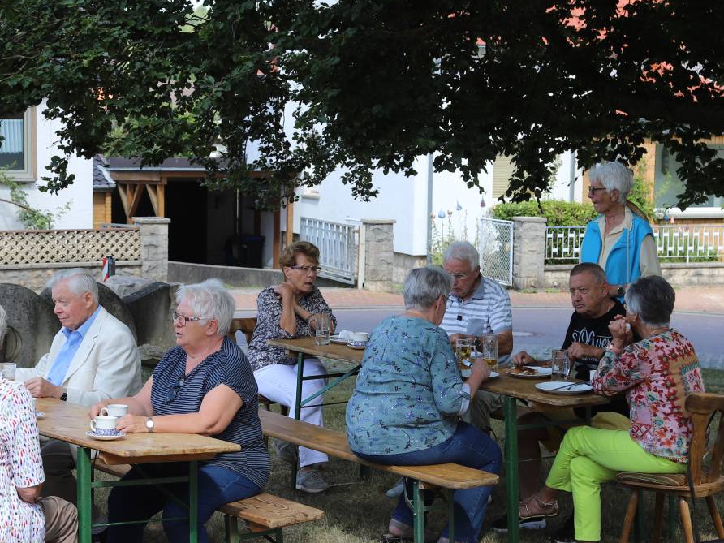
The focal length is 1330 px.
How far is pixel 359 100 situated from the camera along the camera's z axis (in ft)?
27.8

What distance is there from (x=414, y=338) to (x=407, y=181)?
789 inches

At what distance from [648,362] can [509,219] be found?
19712 millimetres

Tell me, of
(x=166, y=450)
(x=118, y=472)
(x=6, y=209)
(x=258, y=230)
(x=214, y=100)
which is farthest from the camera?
(x=258, y=230)

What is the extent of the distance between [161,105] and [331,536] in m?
2.89

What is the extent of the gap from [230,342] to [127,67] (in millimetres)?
2696

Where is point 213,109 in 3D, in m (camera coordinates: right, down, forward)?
(-0.94, -1.02, 8.45)

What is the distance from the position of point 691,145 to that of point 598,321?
438cm

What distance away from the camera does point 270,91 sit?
8.55m

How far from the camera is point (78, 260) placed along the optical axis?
23785 millimetres

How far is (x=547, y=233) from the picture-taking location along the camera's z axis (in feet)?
85.5

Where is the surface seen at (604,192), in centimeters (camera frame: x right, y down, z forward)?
(138, -45, 752)

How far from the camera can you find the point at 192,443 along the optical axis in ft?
18.8

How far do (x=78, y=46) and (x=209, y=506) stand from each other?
11.0 feet

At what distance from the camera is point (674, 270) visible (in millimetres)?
26632

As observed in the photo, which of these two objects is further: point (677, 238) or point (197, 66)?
point (677, 238)

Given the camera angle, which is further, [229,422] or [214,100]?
[214,100]

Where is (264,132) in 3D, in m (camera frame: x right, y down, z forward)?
(-0.71, -1.01, 9.66)

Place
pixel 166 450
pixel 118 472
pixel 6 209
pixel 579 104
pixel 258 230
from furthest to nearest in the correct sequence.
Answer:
pixel 258 230, pixel 6 209, pixel 579 104, pixel 118 472, pixel 166 450

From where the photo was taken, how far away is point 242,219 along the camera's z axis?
3476cm

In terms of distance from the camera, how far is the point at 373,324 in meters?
20.2

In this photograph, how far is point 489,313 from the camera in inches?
323

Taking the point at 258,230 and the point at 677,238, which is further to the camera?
the point at 258,230
